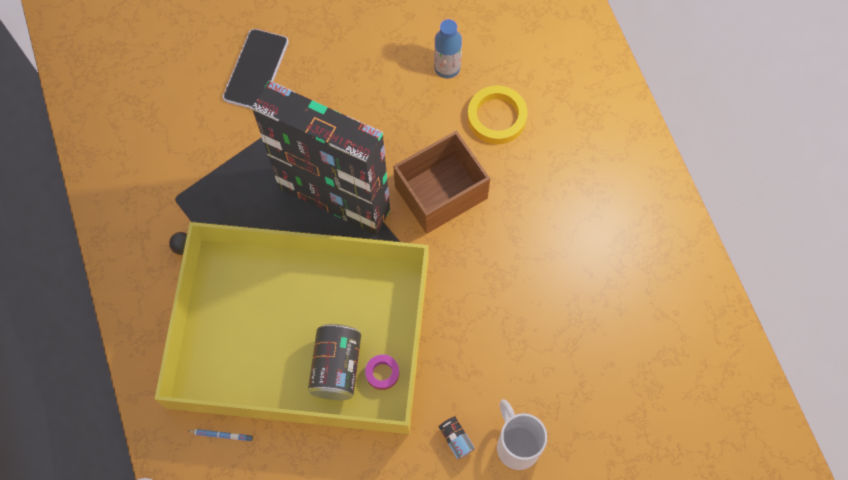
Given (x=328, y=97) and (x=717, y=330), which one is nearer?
(x=717, y=330)

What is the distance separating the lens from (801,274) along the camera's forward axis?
2.49 m

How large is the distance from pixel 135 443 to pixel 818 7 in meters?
2.09

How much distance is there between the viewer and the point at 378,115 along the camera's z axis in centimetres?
187.8

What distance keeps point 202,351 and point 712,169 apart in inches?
56.78

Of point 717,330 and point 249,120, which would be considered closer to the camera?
point 717,330

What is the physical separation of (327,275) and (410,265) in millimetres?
143

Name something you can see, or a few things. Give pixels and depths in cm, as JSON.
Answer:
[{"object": "phone", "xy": [255, 67], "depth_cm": 190.5}, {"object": "battery", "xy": [456, 437], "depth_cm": 163.9}]

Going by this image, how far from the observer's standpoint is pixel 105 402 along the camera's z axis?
2.21 meters

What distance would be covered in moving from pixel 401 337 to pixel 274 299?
226mm

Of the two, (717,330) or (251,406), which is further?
(717,330)

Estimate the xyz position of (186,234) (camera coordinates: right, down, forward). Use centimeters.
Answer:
(-40.5, -0.9, 176.5)

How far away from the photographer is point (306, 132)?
1526mm

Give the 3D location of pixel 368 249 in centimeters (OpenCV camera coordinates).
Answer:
(-9.4, 1.6, 174.3)

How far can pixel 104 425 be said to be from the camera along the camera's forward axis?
214.0cm

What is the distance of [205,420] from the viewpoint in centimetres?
168.4

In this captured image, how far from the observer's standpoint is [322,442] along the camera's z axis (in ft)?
5.48

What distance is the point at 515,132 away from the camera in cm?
183.7
